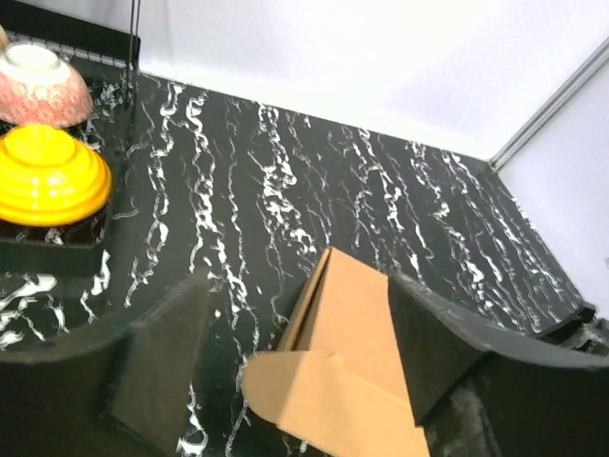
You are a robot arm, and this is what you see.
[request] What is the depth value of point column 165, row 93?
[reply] I'd estimate 24.0 inches.
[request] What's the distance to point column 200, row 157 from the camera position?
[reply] Roughly 21.4 inches.
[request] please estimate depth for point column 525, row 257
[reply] Somewhere near 28.0 inches.
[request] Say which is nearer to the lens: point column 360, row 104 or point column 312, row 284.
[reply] That's point column 312, row 284.
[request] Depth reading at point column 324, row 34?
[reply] About 25.6 inches.
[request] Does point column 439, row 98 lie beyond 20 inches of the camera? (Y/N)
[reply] Y
